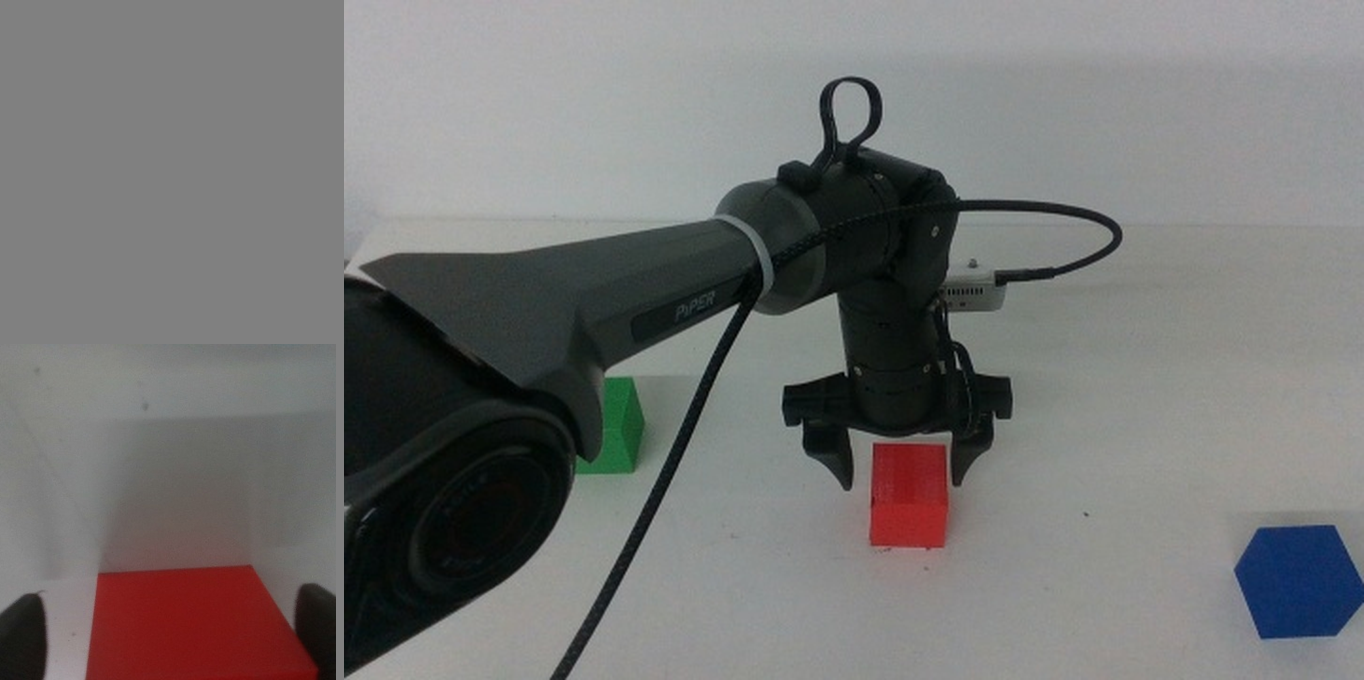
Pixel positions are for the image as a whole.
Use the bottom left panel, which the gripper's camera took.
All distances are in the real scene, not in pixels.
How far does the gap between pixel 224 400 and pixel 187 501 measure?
0.107ft

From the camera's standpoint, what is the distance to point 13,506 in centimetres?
12.8

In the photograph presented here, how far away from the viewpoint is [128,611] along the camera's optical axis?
4.69 inches

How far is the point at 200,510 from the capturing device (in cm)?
13.6

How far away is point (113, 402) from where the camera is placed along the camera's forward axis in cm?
12.2

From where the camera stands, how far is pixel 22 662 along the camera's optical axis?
0.323 feet

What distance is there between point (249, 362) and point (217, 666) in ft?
0.278

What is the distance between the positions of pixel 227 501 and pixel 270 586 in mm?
36

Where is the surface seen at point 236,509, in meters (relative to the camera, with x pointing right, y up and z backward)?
(0.022, 0.001, -0.138)

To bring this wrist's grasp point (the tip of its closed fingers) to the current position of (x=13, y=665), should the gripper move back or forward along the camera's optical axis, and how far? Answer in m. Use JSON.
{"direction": "back", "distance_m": 0.026}

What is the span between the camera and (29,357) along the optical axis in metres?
0.115

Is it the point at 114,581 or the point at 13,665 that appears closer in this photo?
the point at 13,665

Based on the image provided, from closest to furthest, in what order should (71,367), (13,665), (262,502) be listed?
1. (13,665)
2. (71,367)
3. (262,502)

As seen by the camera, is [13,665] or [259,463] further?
[259,463]

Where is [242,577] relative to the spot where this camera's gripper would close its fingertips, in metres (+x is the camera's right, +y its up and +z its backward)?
(0.023, 0.010, -0.018)

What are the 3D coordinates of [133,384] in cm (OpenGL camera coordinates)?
(-1.0, 3.7, -12.1)

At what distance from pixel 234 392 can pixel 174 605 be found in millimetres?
65

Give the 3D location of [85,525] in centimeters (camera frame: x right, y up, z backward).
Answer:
(-2.6, -0.4, -13.3)

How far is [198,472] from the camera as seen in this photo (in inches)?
5.20

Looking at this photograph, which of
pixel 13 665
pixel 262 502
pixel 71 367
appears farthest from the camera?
pixel 262 502

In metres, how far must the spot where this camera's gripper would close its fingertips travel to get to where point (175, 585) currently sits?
0.015

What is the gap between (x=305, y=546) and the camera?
0.478 ft

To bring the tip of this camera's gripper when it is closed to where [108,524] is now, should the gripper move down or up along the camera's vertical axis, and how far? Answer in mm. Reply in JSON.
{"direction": "up", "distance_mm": 27}

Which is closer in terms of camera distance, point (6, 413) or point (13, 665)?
point (13, 665)

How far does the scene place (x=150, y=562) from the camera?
139mm

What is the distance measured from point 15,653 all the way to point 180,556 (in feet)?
0.203

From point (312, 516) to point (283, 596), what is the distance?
30 mm
